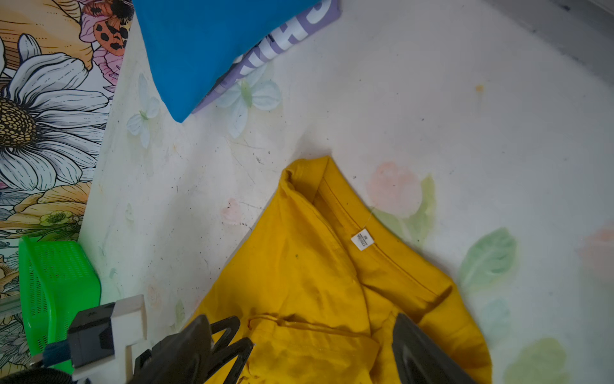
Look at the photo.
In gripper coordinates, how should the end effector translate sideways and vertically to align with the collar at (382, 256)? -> Right by 2.9 inches, down by 1.5 inches.
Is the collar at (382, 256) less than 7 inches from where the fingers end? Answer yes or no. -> Yes.
